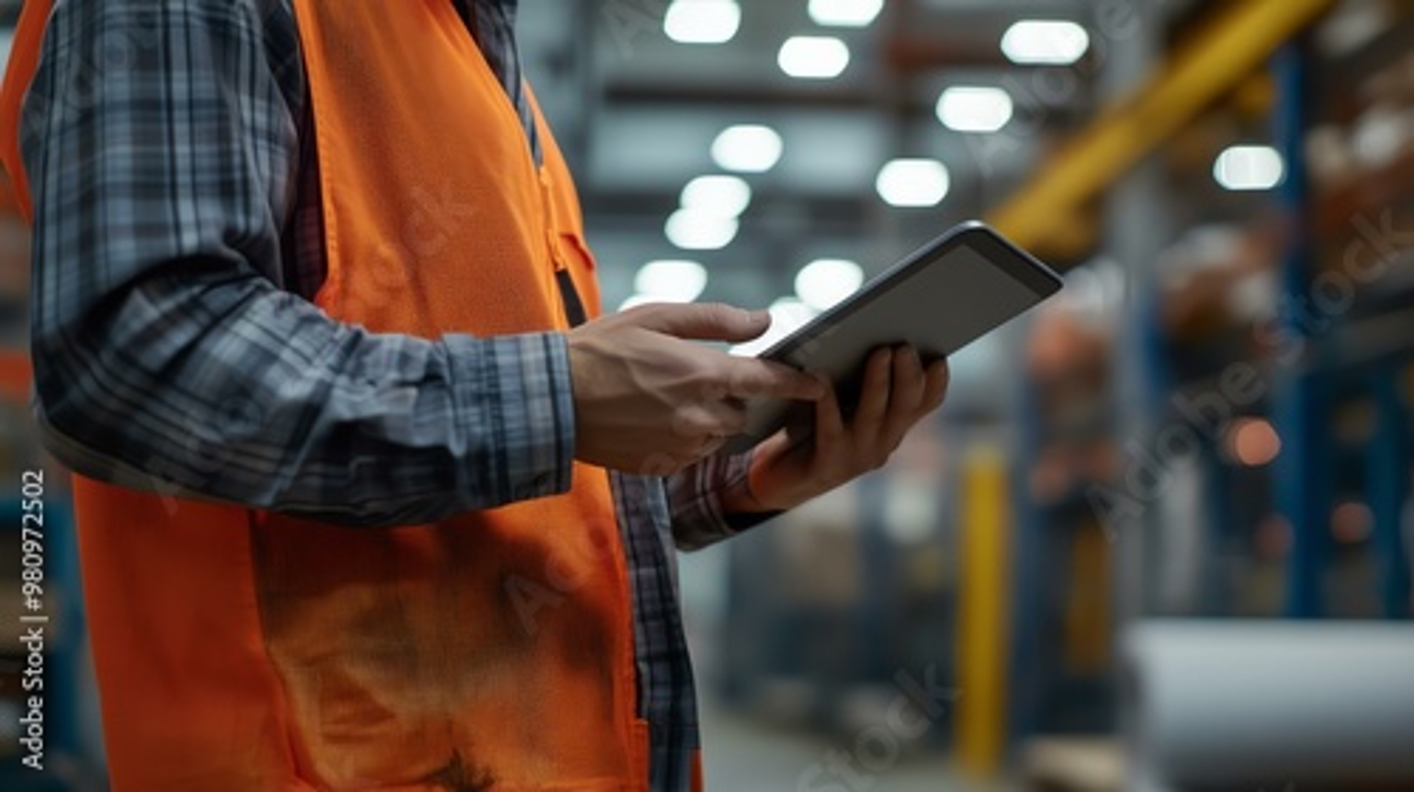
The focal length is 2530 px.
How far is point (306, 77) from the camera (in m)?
1.549
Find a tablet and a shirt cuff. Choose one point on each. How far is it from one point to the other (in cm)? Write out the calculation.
Tablet: at (909, 315), depth: about 161.0 cm
Shirt cuff: at (516, 414), depth: about 145.0 cm
Difference in the image plane: about 24.6 cm
Depth difference = 161.0 - 145.0 = 16.0 cm
Total distance = sqrt(difference in the image plane^2 + depth difference^2) = sqrt(24.6^2 + 16.0^2) = 29.3 cm
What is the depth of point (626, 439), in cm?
148.2
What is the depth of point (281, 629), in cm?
149.5
